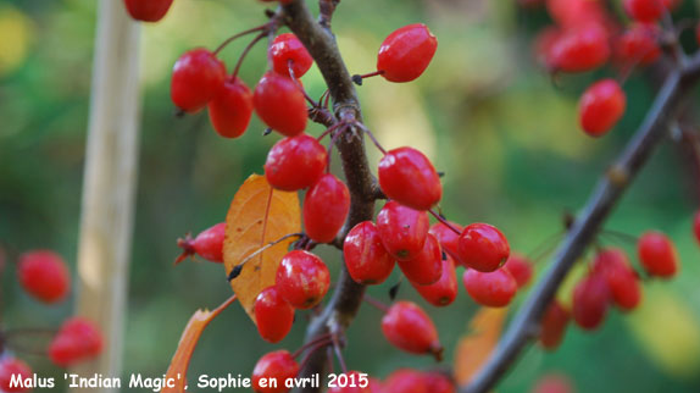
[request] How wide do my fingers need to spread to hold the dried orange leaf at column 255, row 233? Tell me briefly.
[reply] 14mm, roughly.
